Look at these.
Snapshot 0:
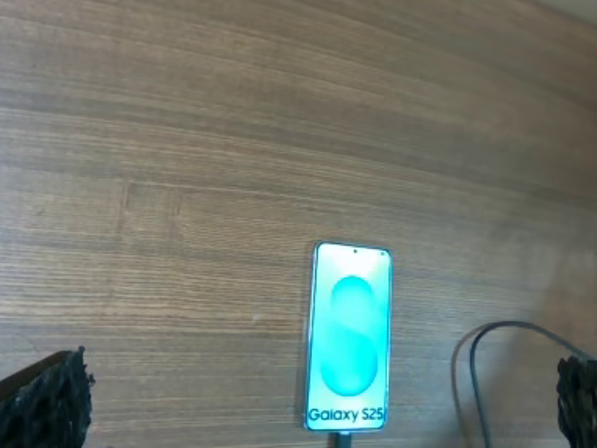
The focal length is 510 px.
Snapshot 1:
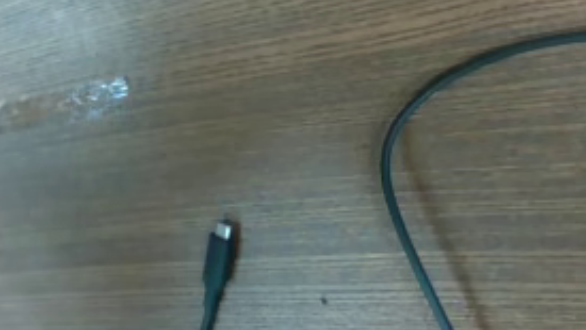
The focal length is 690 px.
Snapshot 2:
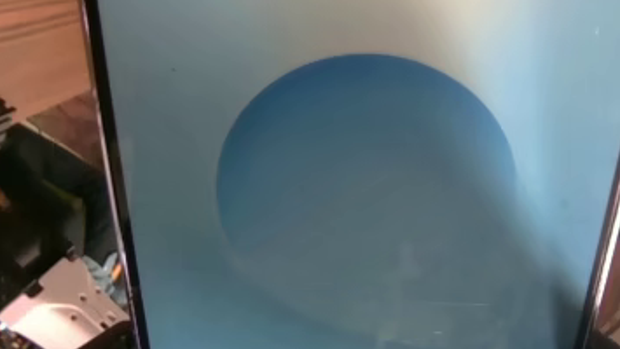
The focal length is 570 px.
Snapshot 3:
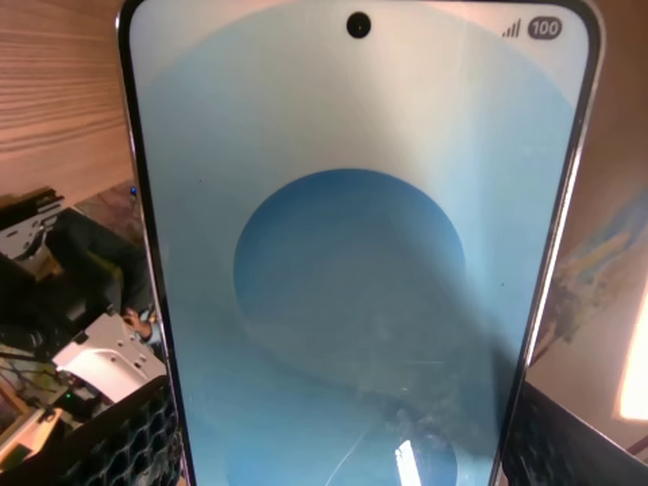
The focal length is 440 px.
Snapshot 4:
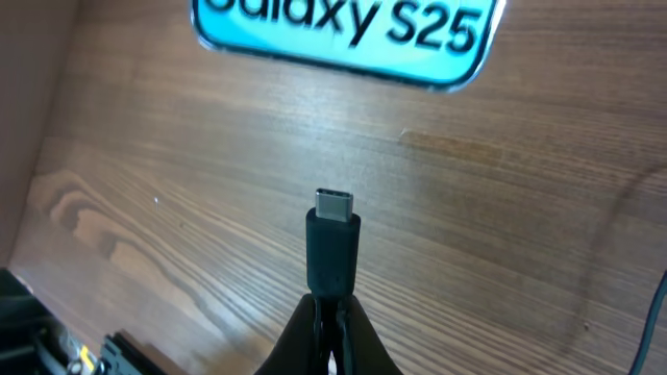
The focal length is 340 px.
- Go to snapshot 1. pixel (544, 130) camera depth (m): 0.259
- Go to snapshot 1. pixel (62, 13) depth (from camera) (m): 0.344
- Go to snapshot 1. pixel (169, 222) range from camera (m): 0.332
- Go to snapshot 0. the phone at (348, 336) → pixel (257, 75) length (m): 0.228
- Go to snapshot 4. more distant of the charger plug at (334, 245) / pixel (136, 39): pixel (136, 39)
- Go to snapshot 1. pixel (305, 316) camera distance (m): 0.308
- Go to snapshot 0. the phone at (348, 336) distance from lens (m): 0.409
